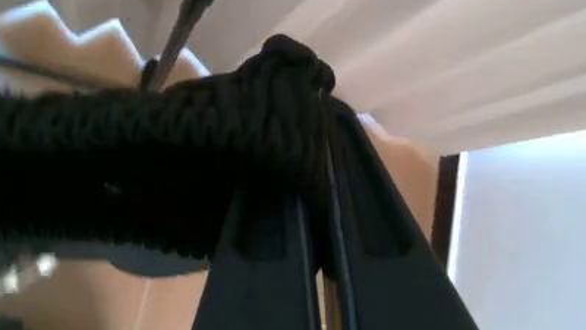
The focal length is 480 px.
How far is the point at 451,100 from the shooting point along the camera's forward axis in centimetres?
117.1

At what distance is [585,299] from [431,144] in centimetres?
61.4

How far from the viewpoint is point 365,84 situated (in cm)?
114.0

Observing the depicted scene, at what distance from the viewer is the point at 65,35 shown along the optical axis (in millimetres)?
1191

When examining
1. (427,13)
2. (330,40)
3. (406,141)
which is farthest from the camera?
(406,141)

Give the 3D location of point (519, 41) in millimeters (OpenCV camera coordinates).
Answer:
(395, -215, 832)

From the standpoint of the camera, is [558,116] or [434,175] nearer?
[558,116]

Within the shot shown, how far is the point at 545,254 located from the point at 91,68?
48.07 inches

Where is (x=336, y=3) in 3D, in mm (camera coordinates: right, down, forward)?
(80, -294, 855)

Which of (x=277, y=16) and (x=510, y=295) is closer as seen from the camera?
(x=277, y=16)

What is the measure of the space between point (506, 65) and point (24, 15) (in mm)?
1140

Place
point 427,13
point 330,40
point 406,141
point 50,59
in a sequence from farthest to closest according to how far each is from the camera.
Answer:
point 406,141 > point 50,59 > point 330,40 > point 427,13

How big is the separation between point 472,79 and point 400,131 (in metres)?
0.462

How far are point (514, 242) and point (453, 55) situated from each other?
1.936ft

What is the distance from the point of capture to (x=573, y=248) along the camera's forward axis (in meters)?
1.112

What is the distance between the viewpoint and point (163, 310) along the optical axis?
3.989 ft

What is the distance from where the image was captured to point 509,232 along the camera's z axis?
4.206ft

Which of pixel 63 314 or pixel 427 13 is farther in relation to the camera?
pixel 63 314

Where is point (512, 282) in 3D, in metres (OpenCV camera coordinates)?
(0.550, 0.293, 1.240)

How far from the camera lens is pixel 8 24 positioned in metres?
1.137

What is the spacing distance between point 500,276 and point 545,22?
0.737 m

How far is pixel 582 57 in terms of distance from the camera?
0.855m

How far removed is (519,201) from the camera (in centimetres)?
127.4
